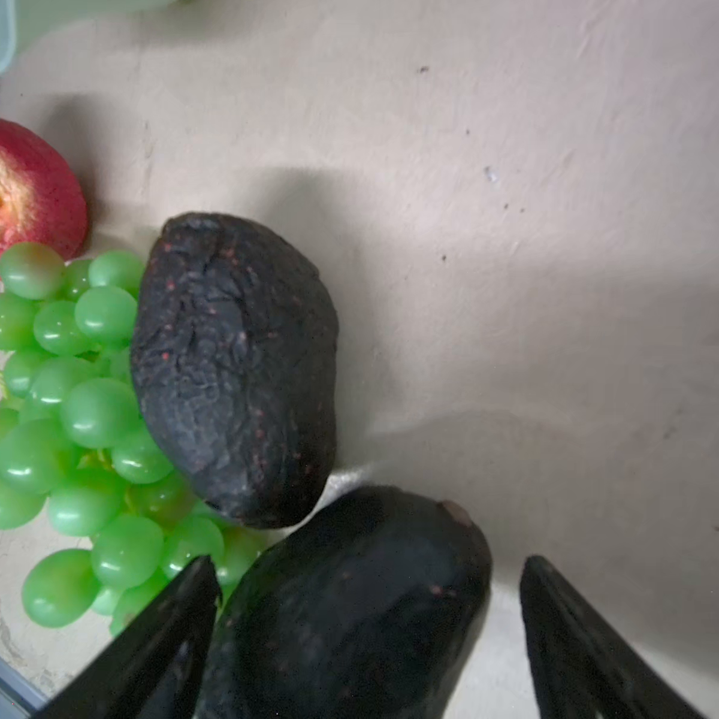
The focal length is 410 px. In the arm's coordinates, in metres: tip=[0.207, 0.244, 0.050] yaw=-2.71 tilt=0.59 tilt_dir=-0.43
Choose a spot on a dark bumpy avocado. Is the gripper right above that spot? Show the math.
Dark bumpy avocado: pixel (237, 323)
Going straight down, the gripper lands at: (363, 585)
Gap right in the picture ≈ -0.029 m
Gap up in the picture ≈ 0.057 m
Picture right, in the arm's axes = (cos(yaw), sin(yaw)) = (cos(-2.71), sin(-2.71)) = (-0.908, -0.418)
Picture up, in the arm's axes = (-sin(yaw), cos(yaw)) = (0.418, -0.908)
Move = gap right * picture right + gap up * picture up = -0.029 * (-0.908, -0.418) + 0.057 * (0.418, -0.908) = (0.050, -0.040) m
Goal = tip + move = (0.207, 0.244) + (0.050, -0.040) = (0.257, 0.204) m
Distance to move = sqrt(0.050^2 + (-0.040)^2) = 0.064 m
Lined up (within 0.02 m)? 0.064 >= 0.02, so no
